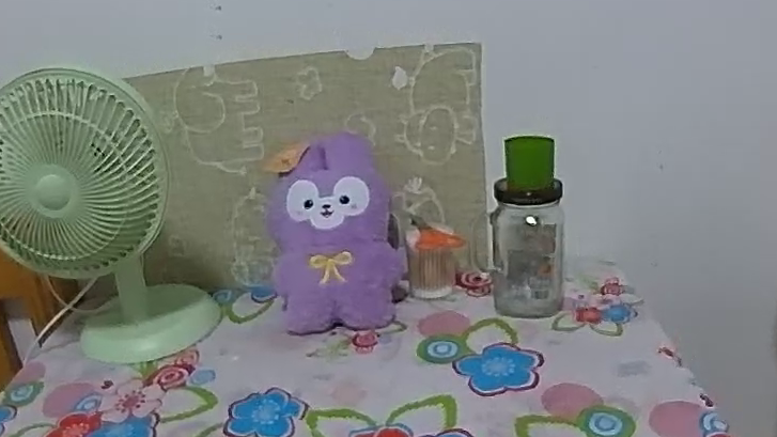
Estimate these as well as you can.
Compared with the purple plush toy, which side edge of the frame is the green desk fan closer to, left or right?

Left

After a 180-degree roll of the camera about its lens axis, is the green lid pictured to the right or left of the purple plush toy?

Left

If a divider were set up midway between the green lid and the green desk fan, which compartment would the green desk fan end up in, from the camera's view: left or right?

Left

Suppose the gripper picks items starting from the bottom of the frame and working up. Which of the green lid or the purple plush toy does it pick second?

The green lid

